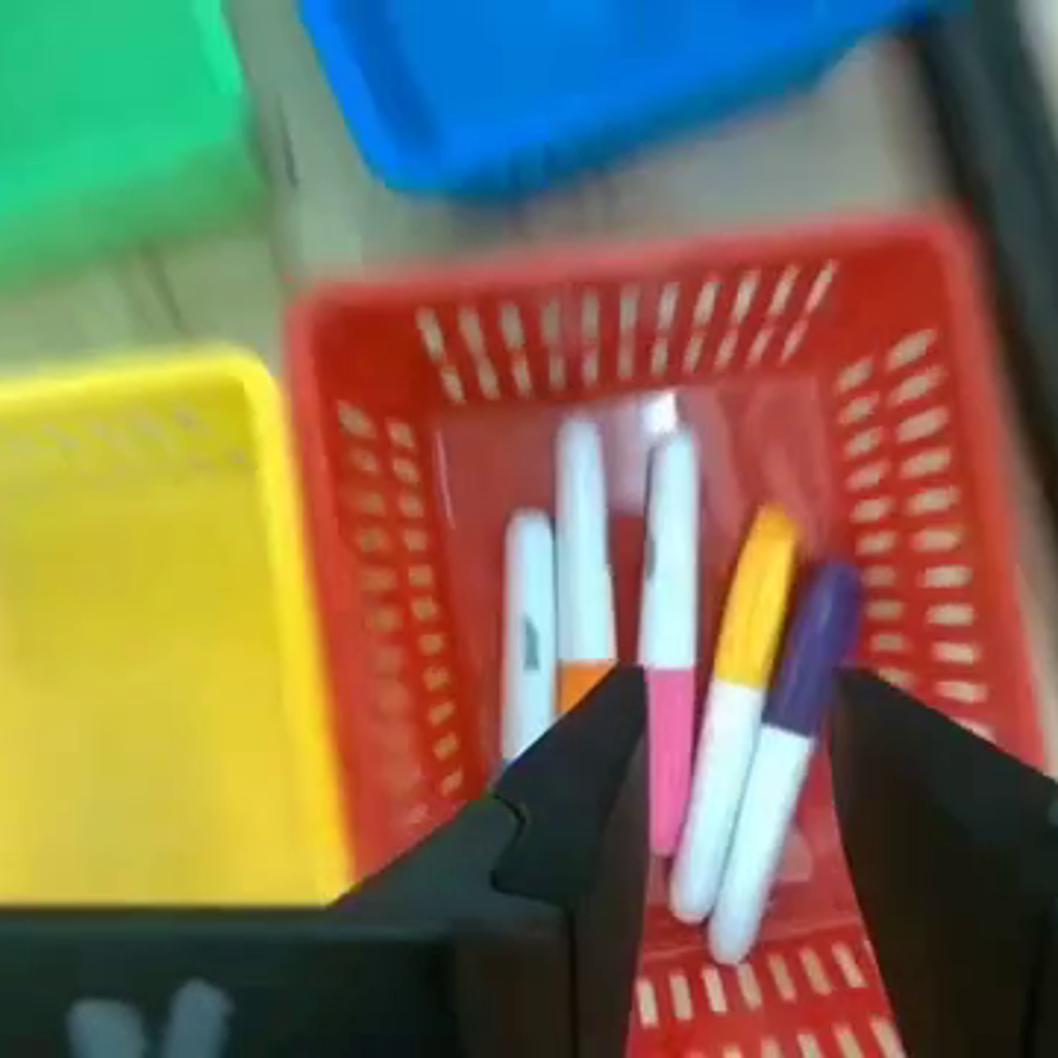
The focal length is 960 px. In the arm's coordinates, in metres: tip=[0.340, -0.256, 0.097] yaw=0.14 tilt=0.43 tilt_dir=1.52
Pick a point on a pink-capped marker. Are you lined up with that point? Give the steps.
Pink-capped marker: pixel (665, 630)
Spot straight below the gripper: (661, 654)
Gap right in the image ~ 0.001 m
Gap up in the image ~ 0.005 m
Image right, in the arm's axes = (cos(yaw), sin(yaw)) = (cos(0.14), sin(0.14)) = (0.990, 0.140)
Image up, in the arm's axes = (-sin(yaw), cos(yaw)) = (-0.140, 0.990)
Move = gap right * image right + gap up * image up = 0.001 * (0.990, 0.140) + 0.005 * (-0.140, 0.990) = (0.000, 0.005) m
Target = tip + move = (0.340, -0.256) + (0.000, 0.005) = (0.340, -0.251) m
Distance to move = sqrt(0.000**2 + 0.005**2) = 0.005 m
Lined up (within 0.02 m)? 0.005 < 0.02, so yes
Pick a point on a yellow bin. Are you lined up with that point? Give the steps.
Yellow bin: pixel (13, 689)
Spot straight below the gripper: (661, 654)
Gap right in the image ~ -0.134 m
Gap up in the image ~ -0.007 m
Image right, in the arm's axes = (cos(yaw), sin(yaw)) = (cos(0.14), sin(0.14)) = (0.990, 0.140)
Image up, in the arm's axes = (-sin(yaw), cos(yaw)) = (-0.140, 0.990)
Move = gap right * image right + gap up * image up = -0.134 * (0.990, 0.140) + (-0.007) * (-0.140, 0.990) = (-0.132, -0.026) m
Target = tip + move = (0.340, -0.256) + (-0.132, -0.026) = (0.208, -0.282) m
Distance to move = sqrt((-0.132)**2 + (-0.026)**2) = 0.135 m
Lined up (within 0.02 m)? 0.135 >= 0.02, so no
